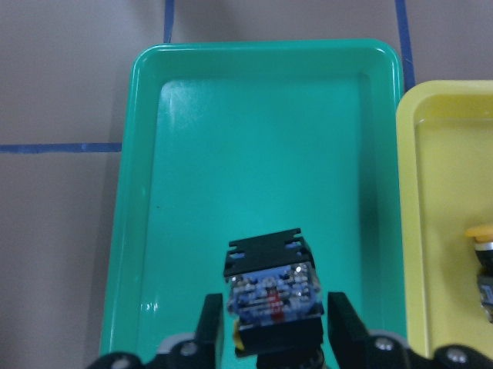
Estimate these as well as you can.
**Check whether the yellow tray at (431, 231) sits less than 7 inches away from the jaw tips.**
nope

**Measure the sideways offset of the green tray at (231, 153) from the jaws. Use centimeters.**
left by 2.8 centimeters

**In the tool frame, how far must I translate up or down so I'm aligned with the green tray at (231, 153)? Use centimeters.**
up by 6.7 centimeters

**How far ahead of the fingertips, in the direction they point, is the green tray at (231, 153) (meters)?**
0.192 meters

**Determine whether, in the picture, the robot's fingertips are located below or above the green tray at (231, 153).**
below

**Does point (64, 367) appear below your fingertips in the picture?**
yep

